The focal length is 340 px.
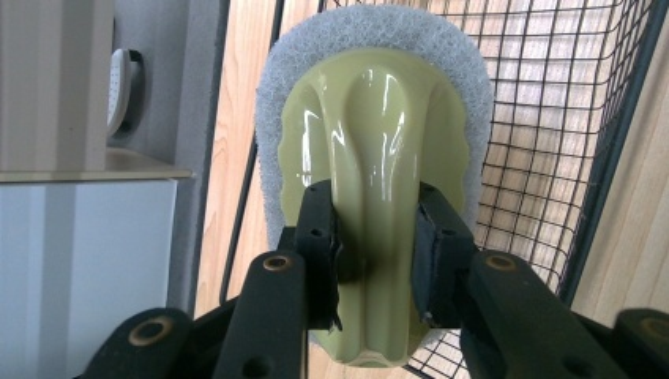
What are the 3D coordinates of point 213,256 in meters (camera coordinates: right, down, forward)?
(-0.136, 0.075, 0.384)

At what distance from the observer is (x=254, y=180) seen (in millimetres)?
340

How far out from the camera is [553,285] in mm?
201

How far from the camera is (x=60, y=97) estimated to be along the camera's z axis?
3.369ft

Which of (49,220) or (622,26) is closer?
(622,26)

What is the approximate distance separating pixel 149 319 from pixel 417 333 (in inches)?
2.75

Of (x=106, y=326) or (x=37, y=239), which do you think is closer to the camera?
(x=37, y=239)

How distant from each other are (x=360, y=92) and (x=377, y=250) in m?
0.040

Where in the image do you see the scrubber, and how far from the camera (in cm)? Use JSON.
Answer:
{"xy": [377, 149], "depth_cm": 8.5}

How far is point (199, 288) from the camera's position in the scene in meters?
0.403

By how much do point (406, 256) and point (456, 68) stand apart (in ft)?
0.183

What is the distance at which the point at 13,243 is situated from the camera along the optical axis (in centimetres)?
99.7

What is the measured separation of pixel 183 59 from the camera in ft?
4.734

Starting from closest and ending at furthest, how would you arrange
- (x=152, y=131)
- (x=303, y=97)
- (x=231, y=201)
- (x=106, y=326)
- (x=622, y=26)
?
(x=303, y=97) < (x=622, y=26) < (x=231, y=201) < (x=106, y=326) < (x=152, y=131)

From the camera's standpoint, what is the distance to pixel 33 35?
0.949 m

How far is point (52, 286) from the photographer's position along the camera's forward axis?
1.101 meters

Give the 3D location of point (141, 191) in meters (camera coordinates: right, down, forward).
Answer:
(-0.715, 0.008, 1.259)

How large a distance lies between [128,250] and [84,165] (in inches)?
13.76
